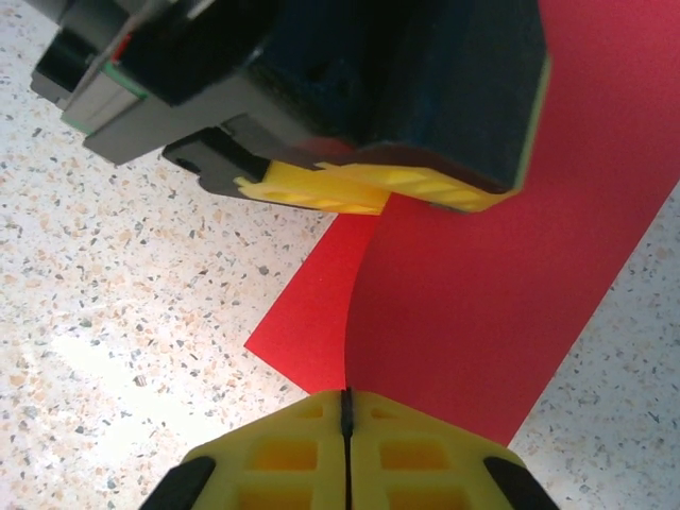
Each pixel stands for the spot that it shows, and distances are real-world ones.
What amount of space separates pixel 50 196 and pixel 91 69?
119 mm

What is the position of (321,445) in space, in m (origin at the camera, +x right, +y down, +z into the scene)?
(-0.003, 0.030, 0.067)

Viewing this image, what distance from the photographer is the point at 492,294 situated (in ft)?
0.457

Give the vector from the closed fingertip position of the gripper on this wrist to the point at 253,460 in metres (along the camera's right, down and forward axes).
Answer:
(-0.016, -0.002, -0.026)

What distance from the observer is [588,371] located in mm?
158

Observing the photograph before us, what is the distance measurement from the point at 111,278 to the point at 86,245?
16 millimetres

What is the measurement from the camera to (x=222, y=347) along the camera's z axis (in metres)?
0.158

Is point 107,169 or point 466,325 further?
point 107,169

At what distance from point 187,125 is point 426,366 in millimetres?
105

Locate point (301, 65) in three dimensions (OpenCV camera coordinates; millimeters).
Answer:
(-5, -25, 54)

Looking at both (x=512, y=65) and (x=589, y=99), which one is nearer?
(x=512, y=65)

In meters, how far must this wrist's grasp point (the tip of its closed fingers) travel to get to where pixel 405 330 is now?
0.047

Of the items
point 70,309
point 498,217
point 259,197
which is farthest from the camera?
point 70,309

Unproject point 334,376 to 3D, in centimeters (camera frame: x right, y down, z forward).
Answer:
(-0.3, 4.4, 15.7)

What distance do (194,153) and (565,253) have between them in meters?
0.124

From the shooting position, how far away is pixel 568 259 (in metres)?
0.144

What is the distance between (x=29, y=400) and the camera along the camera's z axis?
6.13 inches

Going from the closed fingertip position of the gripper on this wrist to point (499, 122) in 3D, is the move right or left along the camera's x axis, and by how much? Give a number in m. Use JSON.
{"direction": "right", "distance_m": 0.029}

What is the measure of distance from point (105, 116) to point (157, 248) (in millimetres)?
92

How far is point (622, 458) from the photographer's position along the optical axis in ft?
0.514

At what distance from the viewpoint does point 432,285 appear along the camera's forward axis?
0.134 m

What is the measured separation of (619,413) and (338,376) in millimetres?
109

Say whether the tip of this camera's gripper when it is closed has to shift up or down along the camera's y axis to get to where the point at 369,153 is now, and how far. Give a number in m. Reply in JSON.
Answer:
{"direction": "up", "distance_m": 0.052}

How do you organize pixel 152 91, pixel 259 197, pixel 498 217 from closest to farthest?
pixel 152 91
pixel 259 197
pixel 498 217

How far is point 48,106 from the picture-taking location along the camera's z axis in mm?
162

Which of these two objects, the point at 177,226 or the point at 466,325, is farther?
the point at 177,226

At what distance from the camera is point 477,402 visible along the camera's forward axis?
145mm
